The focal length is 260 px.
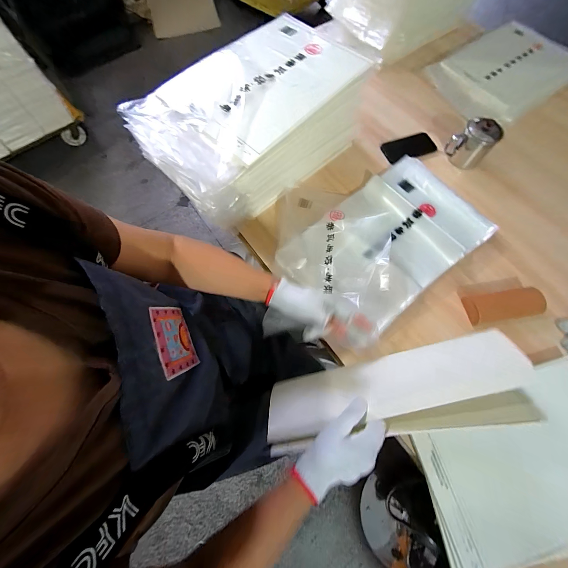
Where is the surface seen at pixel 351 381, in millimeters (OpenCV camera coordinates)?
(110, 160, 423)

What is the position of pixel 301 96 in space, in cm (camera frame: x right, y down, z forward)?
(3.5, -37.0, 51.1)

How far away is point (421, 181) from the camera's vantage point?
0.684 meters

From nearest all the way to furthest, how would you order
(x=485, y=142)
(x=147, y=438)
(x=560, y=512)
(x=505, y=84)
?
1. (x=147, y=438)
2. (x=560, y=512)
3. (x=485, y=142)
4. (x=505, y=84)

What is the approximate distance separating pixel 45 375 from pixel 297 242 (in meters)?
0.510

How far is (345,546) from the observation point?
1043 mm

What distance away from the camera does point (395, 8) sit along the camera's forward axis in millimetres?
765

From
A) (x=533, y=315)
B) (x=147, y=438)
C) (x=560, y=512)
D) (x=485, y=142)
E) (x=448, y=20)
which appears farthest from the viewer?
(x=448, y=20)

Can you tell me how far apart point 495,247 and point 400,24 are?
0.738m

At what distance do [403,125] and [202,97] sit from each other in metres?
0.587

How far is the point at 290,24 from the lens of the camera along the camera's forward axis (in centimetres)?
60.7

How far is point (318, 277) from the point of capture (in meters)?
0.574

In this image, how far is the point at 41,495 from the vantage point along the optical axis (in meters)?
0.151

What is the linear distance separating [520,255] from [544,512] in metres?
0.509

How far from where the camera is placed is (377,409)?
37.2cm

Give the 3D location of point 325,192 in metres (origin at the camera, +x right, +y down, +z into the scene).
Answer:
(0.110, -0.241, 0.686)

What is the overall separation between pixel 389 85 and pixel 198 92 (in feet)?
2.109

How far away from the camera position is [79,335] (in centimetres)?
20.8

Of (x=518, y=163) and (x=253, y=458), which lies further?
(x=518, y=163)

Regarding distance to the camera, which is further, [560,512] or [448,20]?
[448,20]

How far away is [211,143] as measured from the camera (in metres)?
0.477

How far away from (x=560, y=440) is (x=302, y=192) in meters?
0.741

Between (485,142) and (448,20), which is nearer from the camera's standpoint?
(485,142)
